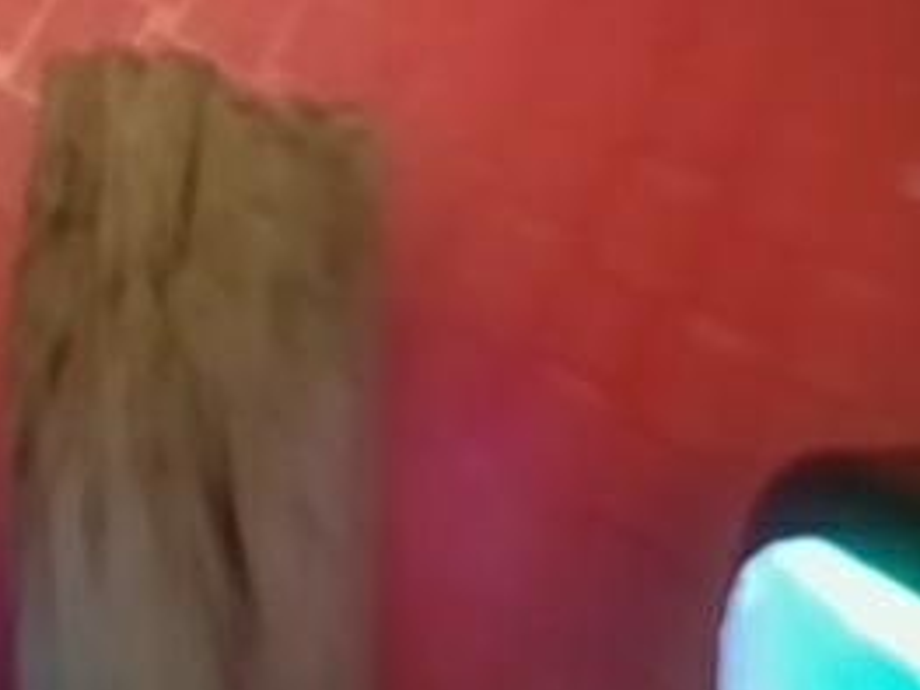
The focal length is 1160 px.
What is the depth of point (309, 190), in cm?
6.8
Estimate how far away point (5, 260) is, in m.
0.075
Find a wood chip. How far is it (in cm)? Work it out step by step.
Position in the image: (201, 530)
Edges: (14, 549), (367, 551)
Apparent size = √((367 - 14)² + (551 - 549)²) = 353 px
Physical size ≈ 2.1 cm
Distance = focal length · physical size / apparent size = 1160 · 2.1 / 353 = 6.9 cm
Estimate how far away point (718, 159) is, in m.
0.083
